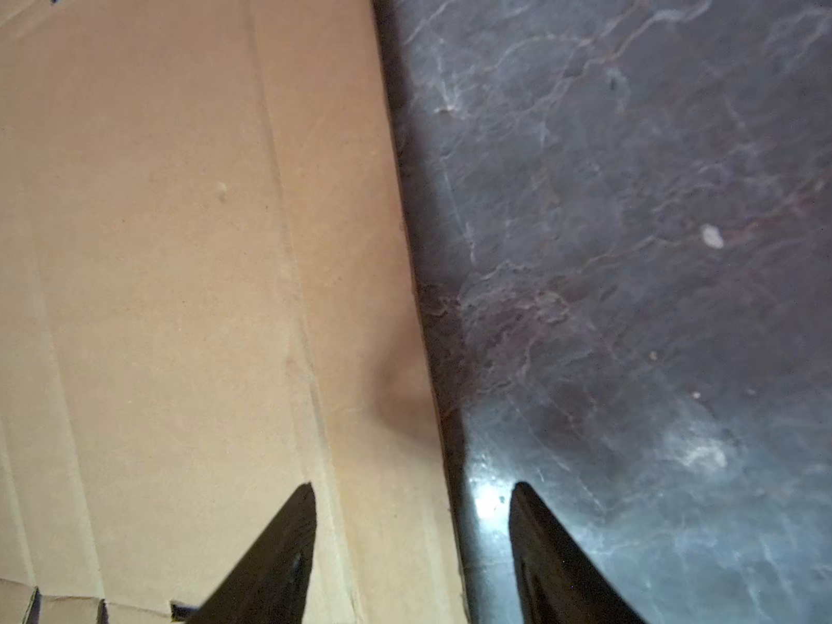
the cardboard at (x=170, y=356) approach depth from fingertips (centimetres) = 6.6
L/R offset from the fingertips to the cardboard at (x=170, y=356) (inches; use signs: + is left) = 4.0
